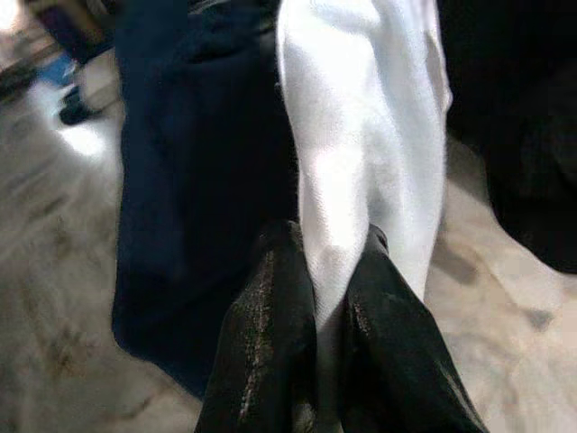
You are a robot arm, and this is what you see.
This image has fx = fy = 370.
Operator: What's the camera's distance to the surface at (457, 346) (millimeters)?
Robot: 773 millimeters
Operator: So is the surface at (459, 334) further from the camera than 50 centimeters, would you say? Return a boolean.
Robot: true
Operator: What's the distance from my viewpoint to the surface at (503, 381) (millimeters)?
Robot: 716 millimeters
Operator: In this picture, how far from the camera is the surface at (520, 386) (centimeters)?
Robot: 70.3 centimeters
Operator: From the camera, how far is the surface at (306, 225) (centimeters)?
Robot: 7.0 centimeters
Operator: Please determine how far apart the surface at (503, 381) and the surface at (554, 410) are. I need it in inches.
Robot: 3.4 inches
